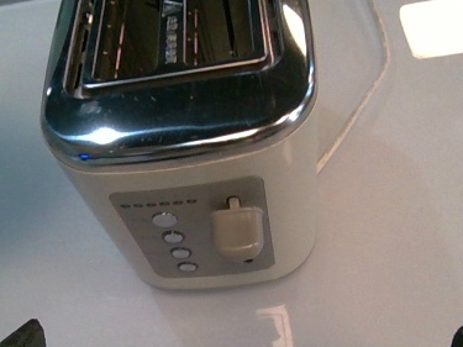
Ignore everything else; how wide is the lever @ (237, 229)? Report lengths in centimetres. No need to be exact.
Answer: 3 cm
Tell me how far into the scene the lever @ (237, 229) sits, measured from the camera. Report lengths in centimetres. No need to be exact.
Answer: 26 cm
